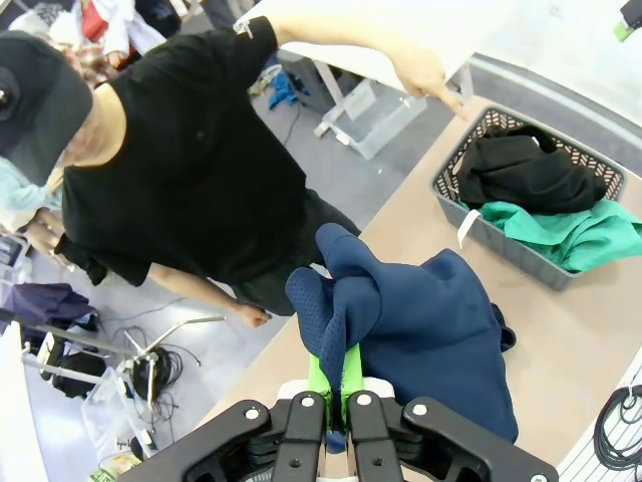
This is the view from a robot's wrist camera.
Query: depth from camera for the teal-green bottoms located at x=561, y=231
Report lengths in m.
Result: roughly 0.471m
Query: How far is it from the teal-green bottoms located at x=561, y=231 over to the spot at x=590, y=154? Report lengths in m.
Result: roughly 0.162m
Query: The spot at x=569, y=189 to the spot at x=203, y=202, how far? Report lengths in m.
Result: roughly 0.602m
